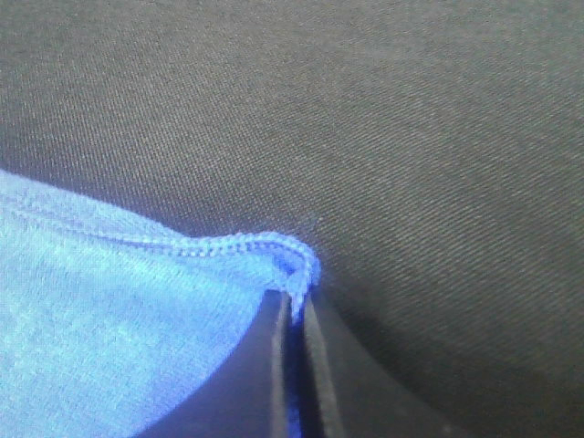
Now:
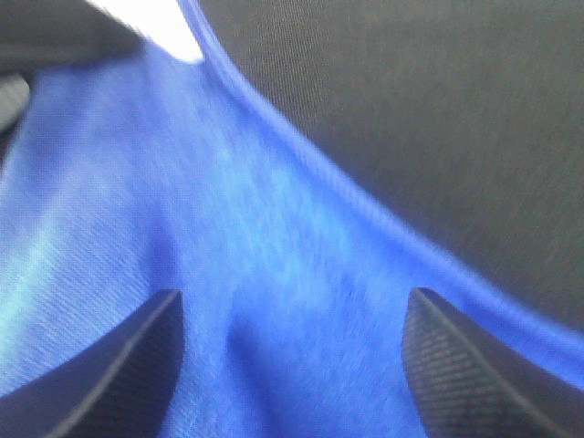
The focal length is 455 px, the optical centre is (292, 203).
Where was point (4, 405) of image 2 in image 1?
on the gripper
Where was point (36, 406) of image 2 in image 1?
on the gripper
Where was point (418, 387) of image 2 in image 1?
on the gripper
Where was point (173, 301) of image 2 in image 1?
on the gripper
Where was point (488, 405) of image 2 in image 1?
on the gripper
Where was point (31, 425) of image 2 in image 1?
on the gripper
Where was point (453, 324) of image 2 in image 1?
on the gripper
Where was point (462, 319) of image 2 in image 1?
on the gripper
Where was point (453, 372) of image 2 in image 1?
on the gripper
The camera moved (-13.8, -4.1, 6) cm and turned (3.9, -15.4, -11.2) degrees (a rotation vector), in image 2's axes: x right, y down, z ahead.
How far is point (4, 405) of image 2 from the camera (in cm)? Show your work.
Match in image 1: it moves with the camera, so can't triangulate
Depth ≈ 6.7 cm
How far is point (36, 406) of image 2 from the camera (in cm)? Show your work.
Match in image 1: it moves with the camera, so can't triangulate
Depth ≈ 6.7 cm
